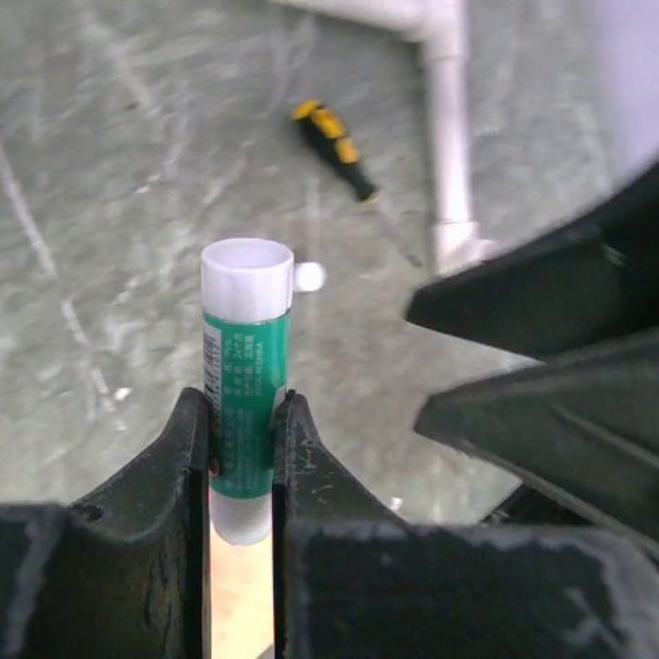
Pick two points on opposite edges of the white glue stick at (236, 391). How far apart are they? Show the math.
Real size ~ 1.8 cm
Edges: (205, 391), (286, 391)
Apparent size = 286 - 205 = 81 px
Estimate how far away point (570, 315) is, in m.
0.213
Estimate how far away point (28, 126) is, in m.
0.319
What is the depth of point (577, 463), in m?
0.162
